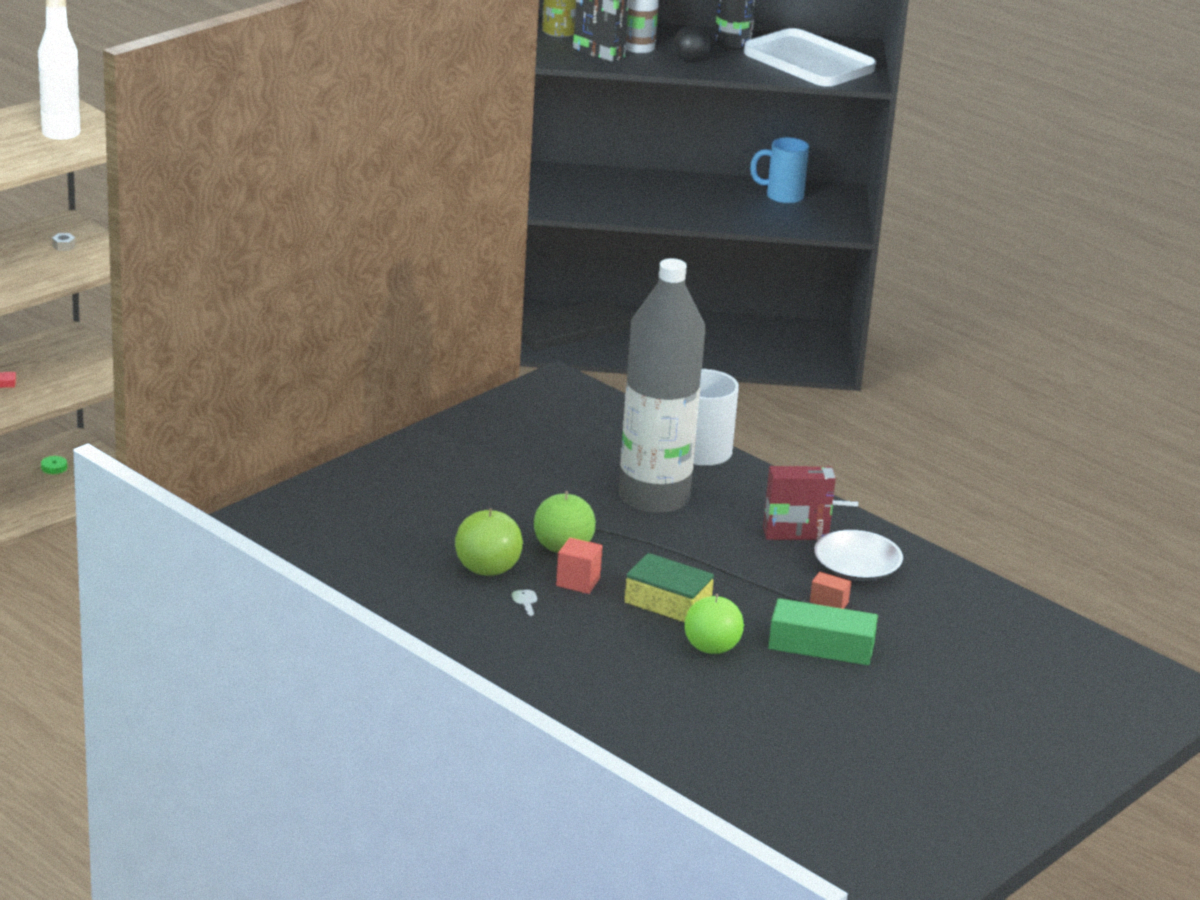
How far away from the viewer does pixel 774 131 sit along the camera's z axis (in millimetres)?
5177

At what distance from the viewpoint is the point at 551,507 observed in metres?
3.138

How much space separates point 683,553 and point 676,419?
0.161 metres

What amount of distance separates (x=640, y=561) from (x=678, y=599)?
0.074 m

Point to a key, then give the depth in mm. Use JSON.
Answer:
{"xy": [525, 600], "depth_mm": 3067}

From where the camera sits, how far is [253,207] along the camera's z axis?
3171 millimetres

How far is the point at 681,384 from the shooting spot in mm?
3182

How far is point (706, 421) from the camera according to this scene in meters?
3.340

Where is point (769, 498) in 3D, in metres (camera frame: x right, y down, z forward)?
(0.201, 0.058, 3.203)

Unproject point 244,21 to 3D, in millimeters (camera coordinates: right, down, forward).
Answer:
(-402, -485, 3048)

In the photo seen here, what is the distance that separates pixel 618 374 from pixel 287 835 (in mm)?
2273

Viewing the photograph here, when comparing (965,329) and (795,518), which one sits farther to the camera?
(965,329)

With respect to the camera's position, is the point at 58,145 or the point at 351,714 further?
the point at 58,145

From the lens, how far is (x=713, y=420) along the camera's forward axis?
334.1 centimetres

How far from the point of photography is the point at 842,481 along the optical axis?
15.850 feet

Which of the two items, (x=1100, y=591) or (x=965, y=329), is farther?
(x=965, y=329)

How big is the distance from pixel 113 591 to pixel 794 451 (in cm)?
208.1

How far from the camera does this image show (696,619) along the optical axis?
297.4cm
